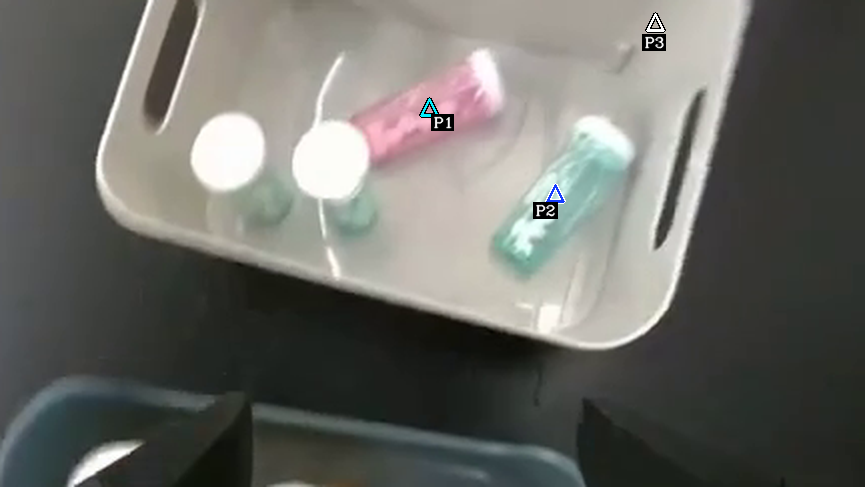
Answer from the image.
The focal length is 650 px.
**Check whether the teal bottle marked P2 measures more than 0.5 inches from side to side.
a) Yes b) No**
a)

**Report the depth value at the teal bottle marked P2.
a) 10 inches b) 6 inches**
a)

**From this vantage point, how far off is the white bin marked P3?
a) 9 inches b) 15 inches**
a)

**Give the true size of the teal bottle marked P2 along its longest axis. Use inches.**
3 inches

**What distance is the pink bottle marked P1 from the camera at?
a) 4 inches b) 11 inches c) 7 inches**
b)

